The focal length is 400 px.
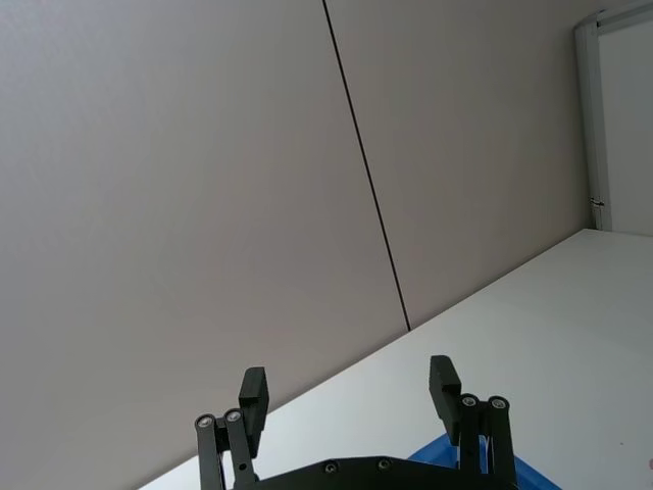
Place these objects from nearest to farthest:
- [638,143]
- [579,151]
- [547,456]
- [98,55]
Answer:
[547,456] → [98,55] → [638,143] → [579,151]

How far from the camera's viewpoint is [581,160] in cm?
73.9

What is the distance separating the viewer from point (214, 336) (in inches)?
19.44

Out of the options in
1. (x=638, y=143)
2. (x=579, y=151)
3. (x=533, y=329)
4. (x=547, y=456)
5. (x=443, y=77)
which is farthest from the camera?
(x=579, y=151)

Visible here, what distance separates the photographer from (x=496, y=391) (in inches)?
17.80

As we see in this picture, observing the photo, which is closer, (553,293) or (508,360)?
(508,360)

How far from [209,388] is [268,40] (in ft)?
1.403

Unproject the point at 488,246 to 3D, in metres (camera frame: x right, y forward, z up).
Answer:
(0.269, 0.676, -0.012)

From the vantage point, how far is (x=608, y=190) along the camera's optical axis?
71.0 cm

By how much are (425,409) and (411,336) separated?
0.487ft

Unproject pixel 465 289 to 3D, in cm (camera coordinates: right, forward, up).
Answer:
(22.9, 66.9, -8.4)

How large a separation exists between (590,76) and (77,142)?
761 millimetres

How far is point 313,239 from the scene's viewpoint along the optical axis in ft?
1.752

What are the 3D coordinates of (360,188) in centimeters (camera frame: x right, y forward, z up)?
(4.4, 55.3, 7.0)

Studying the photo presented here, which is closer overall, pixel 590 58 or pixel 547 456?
pixel 547 456

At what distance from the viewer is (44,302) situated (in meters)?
0.408

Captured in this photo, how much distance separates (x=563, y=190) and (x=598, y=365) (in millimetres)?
391

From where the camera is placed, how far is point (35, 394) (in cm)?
41.6

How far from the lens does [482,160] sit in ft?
2.095

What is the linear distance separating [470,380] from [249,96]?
16.80 inches

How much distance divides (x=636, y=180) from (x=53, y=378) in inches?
34.67

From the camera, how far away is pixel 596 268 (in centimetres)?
63.0

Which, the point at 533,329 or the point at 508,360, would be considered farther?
the point at 533,329
